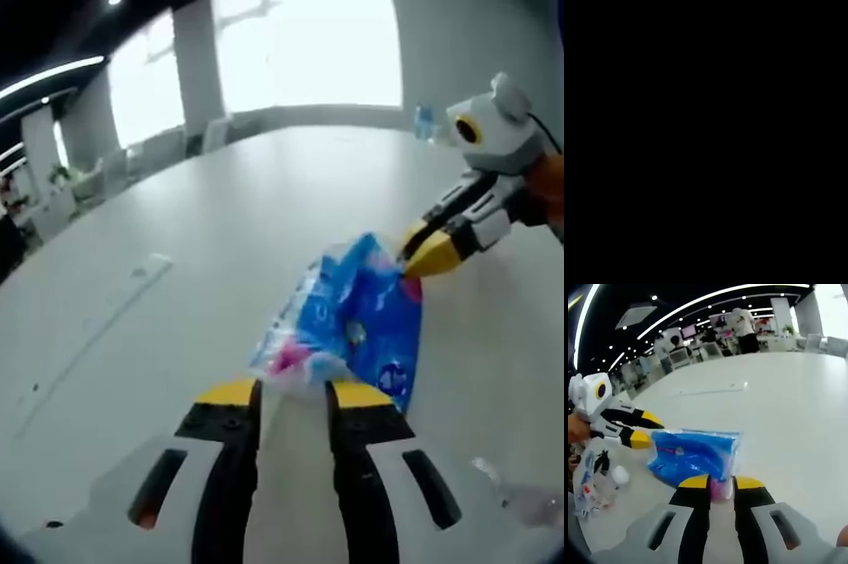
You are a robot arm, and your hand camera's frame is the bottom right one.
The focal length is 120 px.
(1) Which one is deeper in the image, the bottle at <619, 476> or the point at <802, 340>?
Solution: The point at <802, 340>.
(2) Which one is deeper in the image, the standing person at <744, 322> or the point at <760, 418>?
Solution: The standing person at <744, 322>.
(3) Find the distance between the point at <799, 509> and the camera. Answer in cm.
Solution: 7.4cm.
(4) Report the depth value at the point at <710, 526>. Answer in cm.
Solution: 9.6cm.
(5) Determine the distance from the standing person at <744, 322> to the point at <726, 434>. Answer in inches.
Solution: 101.7in.
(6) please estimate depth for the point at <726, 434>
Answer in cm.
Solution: 19.5cm.
